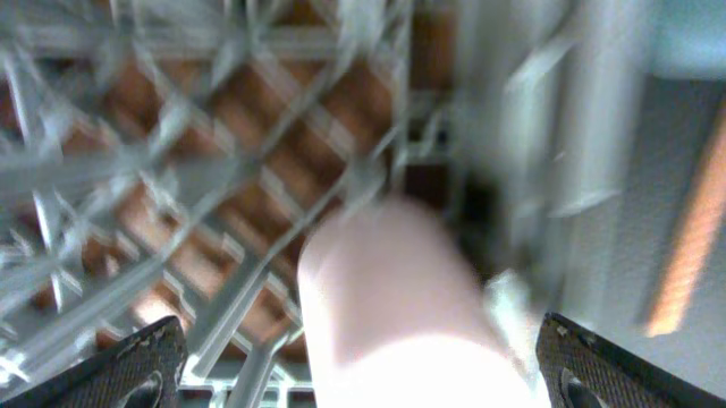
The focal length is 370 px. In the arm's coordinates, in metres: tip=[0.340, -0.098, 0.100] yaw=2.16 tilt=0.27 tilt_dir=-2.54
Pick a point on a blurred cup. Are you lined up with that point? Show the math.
Blurred cup: at (396, 306)
Spot straight below the gripper: (361, 305)
Offset right in the image ≈ 0.010 m
Offset up in the image ≈ 0.001 m
Image right, in the arm's axes = (cos(yaw), sin(yaw)) = (cos(2.16), sin(2.16)) = (-0.556, 0.831)
Image up, in the arm's axes = (-sin(yaw), cos(yaw)) = (-0.831, -0.556)
Move = offset right · image right + offset up · image up = 0.010 · (-0.556, 0.831) + 0.001 · (-0.831, -0.556) = (-0.006, 0.008) m
New position = tip + move = (0.340, -0.098) + (-0.006, 0.008) = (0.334, -0.090) m
Distance to move = √((-0.006)² + 0.008²) = 0.010 m
Lined up (within 0.02 m)? 0.010 < 0.02, so yes
